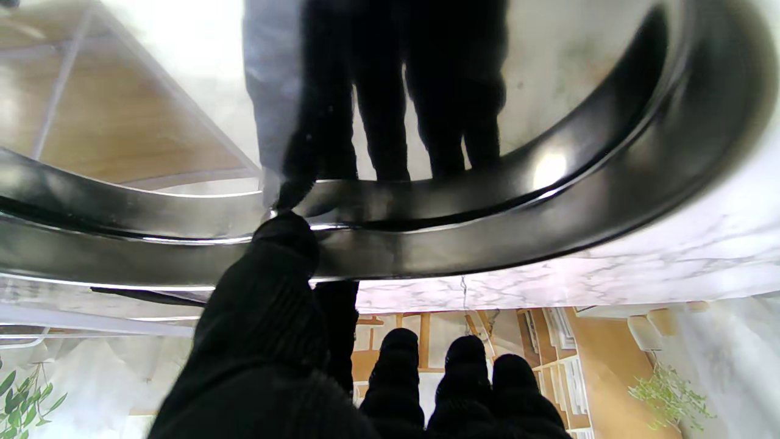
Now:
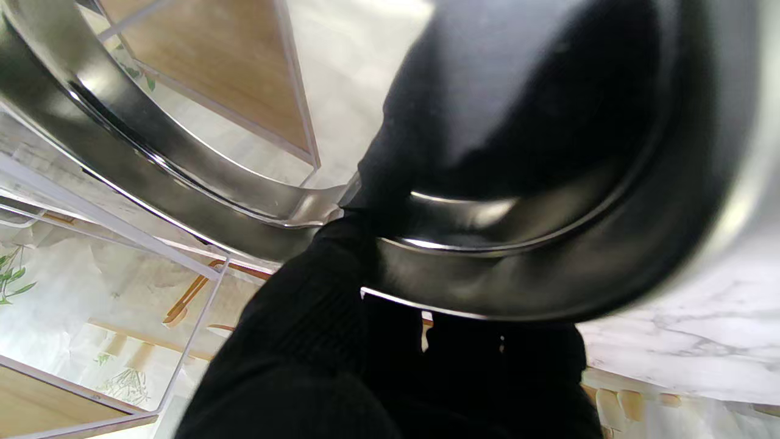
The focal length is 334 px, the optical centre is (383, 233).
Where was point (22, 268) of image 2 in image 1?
[48, 384]
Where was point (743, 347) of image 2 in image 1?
[748, 255]
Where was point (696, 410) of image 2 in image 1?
[724, 307]
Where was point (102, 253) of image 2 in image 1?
[120, 343]
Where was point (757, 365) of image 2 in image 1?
[766, 264]
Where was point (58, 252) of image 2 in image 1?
[78, 357]
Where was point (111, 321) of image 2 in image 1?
[151, 406]
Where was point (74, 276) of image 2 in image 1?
[101, 375]
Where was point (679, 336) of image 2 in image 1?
[688, 263]
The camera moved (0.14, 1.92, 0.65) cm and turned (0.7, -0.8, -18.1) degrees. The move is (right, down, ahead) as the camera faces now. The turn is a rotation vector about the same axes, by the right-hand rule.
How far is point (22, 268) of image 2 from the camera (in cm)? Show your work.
In image 1: (48, 384)
Lens distortion: small
Without the rotation = (48, 384) rotated by (-0.7, 0.8, 18.1) degrees = (26, 277)
Shift in y = 277 - 268 = 9 px, too small to triangulate
Depth by eye ≈ 68.5 cm
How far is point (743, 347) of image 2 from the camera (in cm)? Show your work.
In image 1: (748, 255)
Lens distortion: too large to triangulate
Depth by eye ≈ 18.5 cm
